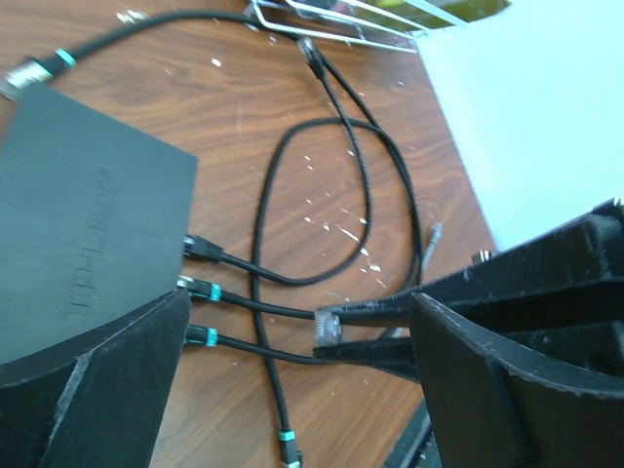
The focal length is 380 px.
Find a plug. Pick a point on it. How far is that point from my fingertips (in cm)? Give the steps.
Where the fingertips would meet: pixel (297, 299), depth: about 14.8 cm
Plug: pixel (329, 327), depth: about 16.7 cm
Ahead = object depth - fingertip depth = 16.7 - 14.8 = 1.9 cm
Right of the fingertips: about 1.3 cm
Down from the fingertips: about 1.5 cm
Total distance = sqrt(ahead^2 + right^2 + down^2) = sqrt(1.9^2 + 1.3^2 + 1.5^2) = 2.7 cm
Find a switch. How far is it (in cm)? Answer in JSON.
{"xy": [78, 205], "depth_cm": 19.7}
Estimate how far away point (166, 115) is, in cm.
27.8
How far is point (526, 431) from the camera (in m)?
0.068
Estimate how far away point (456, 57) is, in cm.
73.9
